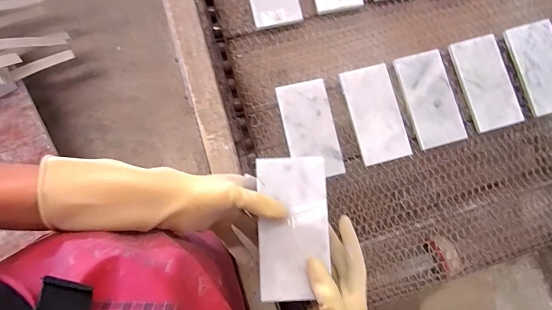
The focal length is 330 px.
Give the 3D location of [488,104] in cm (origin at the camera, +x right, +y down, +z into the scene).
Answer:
(36.0, -8.6, 56.4)

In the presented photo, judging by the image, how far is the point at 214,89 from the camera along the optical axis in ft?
1.769

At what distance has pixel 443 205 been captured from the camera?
55.0 centimetres

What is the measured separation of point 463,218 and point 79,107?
138.1 cm

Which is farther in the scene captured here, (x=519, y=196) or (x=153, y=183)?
(x=519, y=196)

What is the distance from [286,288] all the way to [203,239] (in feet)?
0.427

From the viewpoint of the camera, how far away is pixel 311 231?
36.7 centimetres

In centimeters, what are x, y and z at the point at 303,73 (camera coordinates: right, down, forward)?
(4.7, -13.8, 56.8)

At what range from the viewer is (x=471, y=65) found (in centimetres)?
56.6

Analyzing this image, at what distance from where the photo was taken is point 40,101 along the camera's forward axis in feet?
4.299

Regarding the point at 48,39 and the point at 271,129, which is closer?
the point at 271,129

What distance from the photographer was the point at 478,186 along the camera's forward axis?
561 millimetres

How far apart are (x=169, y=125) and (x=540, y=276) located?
1665 millimetres

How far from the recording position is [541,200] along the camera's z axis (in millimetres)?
579

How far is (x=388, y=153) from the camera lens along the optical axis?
539 millimetres

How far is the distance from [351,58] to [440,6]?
0.207 meters

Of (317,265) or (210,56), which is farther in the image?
(210,56)

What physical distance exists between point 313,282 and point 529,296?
5.184 feet

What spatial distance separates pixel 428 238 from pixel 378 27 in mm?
371

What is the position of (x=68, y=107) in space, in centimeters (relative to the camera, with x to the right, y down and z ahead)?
(-82.9, -18.9, 133.4)

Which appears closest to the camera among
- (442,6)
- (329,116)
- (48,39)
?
(329,116)

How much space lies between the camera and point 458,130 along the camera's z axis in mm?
547

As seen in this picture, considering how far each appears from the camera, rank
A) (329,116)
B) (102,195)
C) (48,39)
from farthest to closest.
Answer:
1. (48,39)
2. (329,116)
3. (102,195)
